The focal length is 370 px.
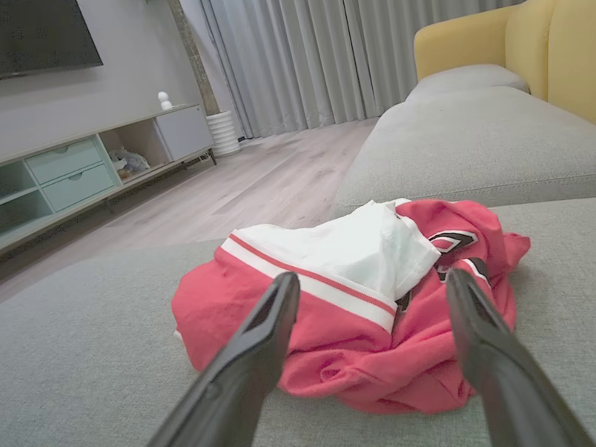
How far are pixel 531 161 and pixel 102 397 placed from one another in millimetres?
636

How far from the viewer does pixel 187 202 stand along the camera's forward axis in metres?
2.354

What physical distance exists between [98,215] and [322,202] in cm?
166.4

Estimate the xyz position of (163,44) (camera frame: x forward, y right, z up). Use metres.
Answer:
(3.361, -1.085, 1.473)

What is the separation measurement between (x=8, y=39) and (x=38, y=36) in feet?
0.590

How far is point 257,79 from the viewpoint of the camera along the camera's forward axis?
3.932 m

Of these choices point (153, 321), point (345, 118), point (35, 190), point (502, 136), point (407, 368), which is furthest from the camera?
point (345, 118)

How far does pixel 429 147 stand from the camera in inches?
28.23

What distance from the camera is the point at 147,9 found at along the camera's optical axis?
325.8 cm

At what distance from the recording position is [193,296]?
25.0 centimetres

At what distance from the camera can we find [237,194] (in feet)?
7.293

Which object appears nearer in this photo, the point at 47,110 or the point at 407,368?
the point at 407,368

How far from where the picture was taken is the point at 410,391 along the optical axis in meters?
0.173

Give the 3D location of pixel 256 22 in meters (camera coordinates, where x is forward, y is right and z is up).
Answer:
(3.711, -0.375, 1.889)

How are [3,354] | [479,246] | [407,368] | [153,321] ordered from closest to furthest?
[407,368] → [479,246] → [153,321] → [3,354]

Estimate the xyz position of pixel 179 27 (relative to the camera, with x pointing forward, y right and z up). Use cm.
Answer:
(325.3, -93.1, 156.9)

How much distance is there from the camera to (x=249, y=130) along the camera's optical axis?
418.7cm

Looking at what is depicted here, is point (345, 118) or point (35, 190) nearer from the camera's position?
point (35, 190)

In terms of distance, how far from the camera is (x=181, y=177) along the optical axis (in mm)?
3105

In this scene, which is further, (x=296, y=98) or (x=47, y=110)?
(x=296, y=98)

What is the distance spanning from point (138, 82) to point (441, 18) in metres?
2.506

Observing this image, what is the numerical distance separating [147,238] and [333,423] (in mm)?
1868

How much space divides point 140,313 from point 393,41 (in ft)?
11.632
